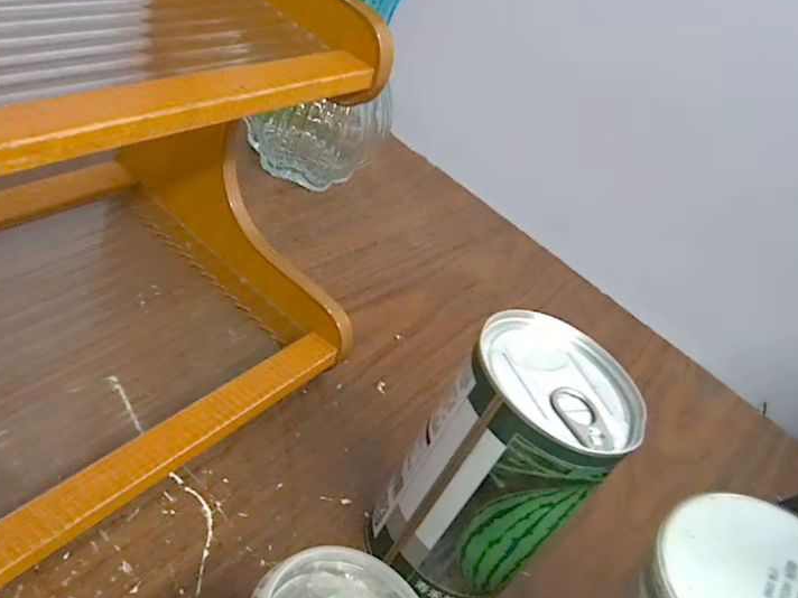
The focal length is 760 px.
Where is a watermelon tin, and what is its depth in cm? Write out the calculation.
Position in the image: (534, 427)
Edges: (438, 408), (562, 523)
Apparent size = √((562 - 438)² + (523 - 408)²) = 169 px
Actual size ≈ 6.5 cm
Depth = focal length · actual size / apparent size = 760 · 6.5 / 169 = 29.2 cm
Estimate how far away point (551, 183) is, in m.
0.683
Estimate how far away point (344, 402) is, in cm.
43.0
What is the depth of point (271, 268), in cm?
42.4
